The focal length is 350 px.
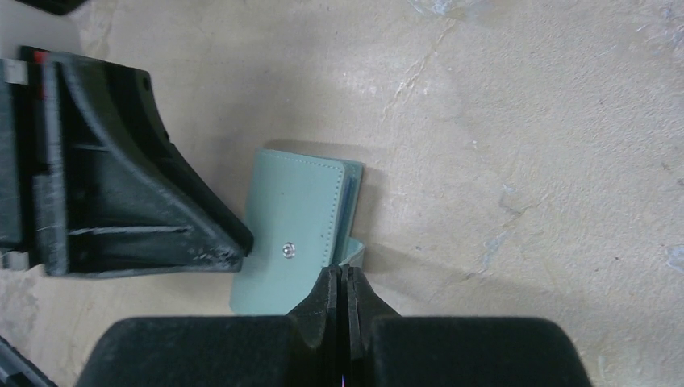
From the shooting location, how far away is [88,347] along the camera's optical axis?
0.105ft

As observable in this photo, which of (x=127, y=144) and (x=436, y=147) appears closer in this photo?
(x=127, y=144)

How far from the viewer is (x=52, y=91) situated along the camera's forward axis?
143mm

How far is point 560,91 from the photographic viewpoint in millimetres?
158

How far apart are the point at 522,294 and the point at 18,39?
250 mm

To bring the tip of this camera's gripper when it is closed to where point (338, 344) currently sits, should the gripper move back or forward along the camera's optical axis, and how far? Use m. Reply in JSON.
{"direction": "back", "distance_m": 0.057}

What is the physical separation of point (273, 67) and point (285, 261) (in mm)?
132

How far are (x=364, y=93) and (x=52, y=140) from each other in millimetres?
152

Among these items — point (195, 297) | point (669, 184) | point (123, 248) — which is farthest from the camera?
point (195, 297)

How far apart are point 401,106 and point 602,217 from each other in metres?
0.11

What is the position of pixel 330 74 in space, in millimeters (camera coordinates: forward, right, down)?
(215, -11, -76)

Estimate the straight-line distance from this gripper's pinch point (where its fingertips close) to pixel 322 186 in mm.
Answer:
57

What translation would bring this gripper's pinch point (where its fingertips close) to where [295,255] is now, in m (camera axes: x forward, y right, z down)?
(0.043, -0.026, -0.005)

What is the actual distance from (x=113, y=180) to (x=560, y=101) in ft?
0.70

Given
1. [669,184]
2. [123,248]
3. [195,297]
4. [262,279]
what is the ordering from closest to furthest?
[669,184], [123,248], [262,279], [195,297]

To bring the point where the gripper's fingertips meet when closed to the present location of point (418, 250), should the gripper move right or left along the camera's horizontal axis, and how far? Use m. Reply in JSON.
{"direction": "right", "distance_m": 0.039}

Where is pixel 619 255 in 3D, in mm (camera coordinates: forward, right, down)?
(146, 114, 24)

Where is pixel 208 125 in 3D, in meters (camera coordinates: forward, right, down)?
(0.261, -0.104, -0.054)

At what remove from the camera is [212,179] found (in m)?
0.26

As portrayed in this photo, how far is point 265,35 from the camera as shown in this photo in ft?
0.79

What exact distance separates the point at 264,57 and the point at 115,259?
0.15m

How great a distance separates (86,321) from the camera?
12.67 inches

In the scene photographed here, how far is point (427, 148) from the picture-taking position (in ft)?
0.61

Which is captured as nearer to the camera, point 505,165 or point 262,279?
point 505,165

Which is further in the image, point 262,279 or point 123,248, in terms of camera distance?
point 262,279

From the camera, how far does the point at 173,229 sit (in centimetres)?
17.7

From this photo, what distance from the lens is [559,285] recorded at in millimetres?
155
